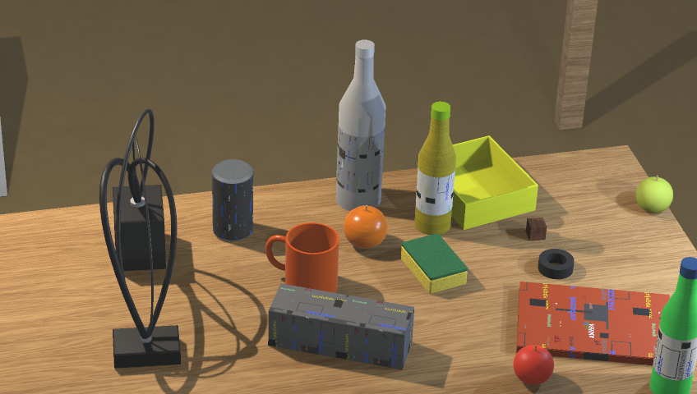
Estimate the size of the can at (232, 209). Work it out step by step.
True size ≈ 13.3 cm
Edge pixels: (232, 159), (232, 240)
Size in the image = 240 - 159 = 81 px
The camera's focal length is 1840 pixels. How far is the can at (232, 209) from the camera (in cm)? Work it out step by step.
Distance = focal length * true size / size in the image = 1840 * 13.3 / 81 = 302.1 cm
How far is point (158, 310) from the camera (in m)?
2.72
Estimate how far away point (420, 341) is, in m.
2.79
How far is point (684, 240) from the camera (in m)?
3.03
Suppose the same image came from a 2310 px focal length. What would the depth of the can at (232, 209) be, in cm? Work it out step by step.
Distance = focal length * true size / size in the image = 2310 * 13.3 / 81 = 379.3 cm
